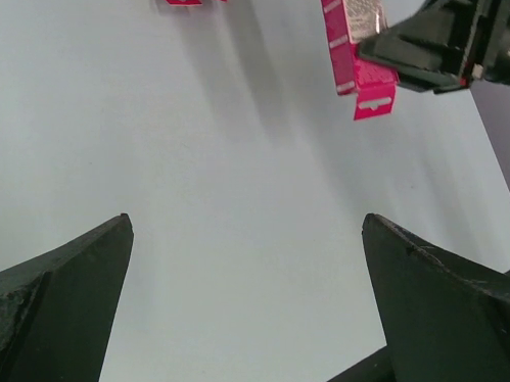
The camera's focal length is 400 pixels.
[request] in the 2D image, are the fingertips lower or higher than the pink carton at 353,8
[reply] Lower.
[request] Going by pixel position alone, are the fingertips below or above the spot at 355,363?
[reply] Above.
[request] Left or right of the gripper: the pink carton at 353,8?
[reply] Right.
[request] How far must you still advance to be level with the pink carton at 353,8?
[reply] 22.0 centimeters.
